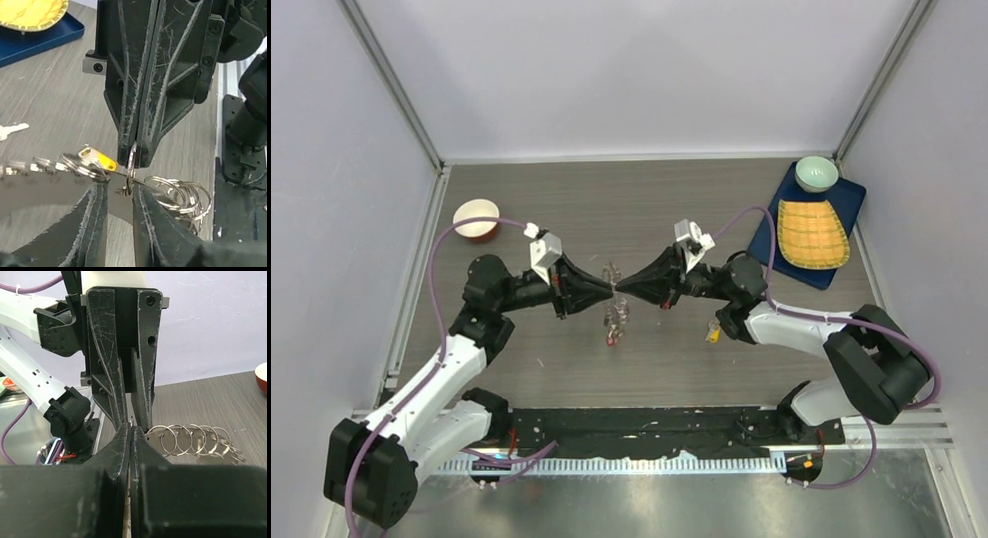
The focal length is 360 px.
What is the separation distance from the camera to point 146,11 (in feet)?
0.528

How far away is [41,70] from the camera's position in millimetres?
567

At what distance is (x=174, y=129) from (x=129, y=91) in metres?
0.410

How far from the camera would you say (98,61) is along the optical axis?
0.217 meters

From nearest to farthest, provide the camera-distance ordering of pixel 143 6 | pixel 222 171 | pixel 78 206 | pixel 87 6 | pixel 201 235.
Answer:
pixel 78 206, pixel 143 6, pixel 201 235, pixel 222 171, pixel 87 6

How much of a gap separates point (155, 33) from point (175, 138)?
39.2 centimetres

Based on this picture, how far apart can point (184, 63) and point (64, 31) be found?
1.643ft

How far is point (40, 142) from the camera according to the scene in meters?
0.467

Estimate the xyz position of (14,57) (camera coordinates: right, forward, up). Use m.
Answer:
(-0.186, 0.556, 0.119)

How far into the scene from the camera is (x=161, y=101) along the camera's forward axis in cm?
15.0

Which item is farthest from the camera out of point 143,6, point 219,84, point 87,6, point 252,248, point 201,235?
point 87,6

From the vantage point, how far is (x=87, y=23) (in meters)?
0.703

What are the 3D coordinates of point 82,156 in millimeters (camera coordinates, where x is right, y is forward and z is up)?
(-67, 467, -30)

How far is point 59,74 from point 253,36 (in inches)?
13.85

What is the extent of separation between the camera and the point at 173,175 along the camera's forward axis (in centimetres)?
49.2

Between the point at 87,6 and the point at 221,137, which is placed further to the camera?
the point at 87,6

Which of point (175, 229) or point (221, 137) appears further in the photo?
point (221, 137)

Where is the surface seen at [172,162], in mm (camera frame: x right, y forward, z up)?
(55, 507, -42)

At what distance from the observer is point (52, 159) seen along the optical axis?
17.84 inches

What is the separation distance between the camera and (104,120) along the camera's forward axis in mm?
530

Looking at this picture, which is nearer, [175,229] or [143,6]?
[175,229]

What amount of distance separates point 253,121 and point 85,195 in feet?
1.474

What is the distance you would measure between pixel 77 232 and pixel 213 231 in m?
0.387
